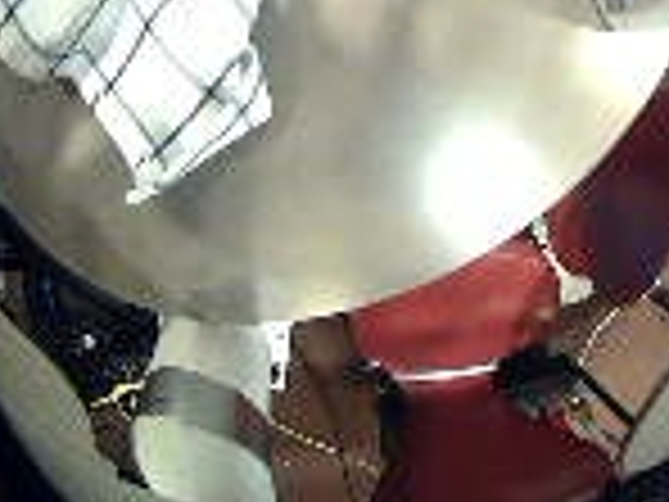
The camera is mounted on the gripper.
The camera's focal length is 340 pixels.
estimated depth of the round white table at (445, 88):
20.6 cm.
farther target (the point at (341, 88), the point at (418, 205)):
The point at (418, 205).
depth of the point at (354, 128):
22.4 cm.
